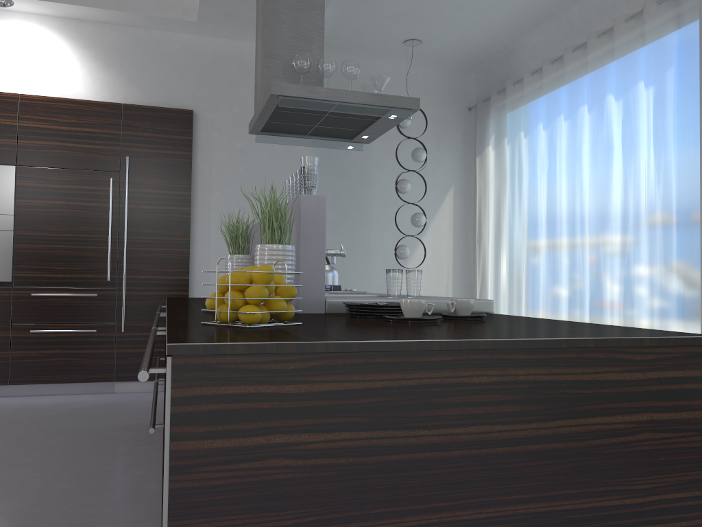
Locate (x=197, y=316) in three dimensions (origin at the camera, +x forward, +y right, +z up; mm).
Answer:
(1947, -493, -170)

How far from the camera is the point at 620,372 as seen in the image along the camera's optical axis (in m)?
1.38

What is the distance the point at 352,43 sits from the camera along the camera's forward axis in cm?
642

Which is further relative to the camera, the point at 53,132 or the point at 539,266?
the point at 539,266

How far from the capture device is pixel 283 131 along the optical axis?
4.31 metres

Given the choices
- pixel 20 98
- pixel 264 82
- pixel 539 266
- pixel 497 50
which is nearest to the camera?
pixel 264 82

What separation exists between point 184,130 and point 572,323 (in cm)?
437

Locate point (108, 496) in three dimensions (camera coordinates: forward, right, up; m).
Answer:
(2.72, -1.08, -1.04)

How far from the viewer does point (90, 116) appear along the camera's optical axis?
5.19 metres

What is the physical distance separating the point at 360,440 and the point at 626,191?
4219 mm

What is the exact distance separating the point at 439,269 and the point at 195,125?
3.20 m

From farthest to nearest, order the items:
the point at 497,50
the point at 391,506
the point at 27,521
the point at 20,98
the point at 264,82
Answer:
the point at 497,50, the point at 20,98, the point at 264,82, the point at 27,521, the point at 391,506

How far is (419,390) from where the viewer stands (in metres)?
1.23

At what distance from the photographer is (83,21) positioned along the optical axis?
5.25 metres

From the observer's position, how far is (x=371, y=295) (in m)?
3.42

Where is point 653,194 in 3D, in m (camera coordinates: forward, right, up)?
(4.46, 2.22, 0.51)

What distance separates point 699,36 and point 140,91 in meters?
4.38

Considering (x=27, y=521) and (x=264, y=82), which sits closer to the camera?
(x=27, y=521)

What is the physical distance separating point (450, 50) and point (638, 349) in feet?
18.9

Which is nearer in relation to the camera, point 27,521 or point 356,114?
point 27,521

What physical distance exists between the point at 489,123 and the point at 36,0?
180 inches

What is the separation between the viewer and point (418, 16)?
18.9 feet

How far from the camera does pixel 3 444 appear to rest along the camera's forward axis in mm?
3555
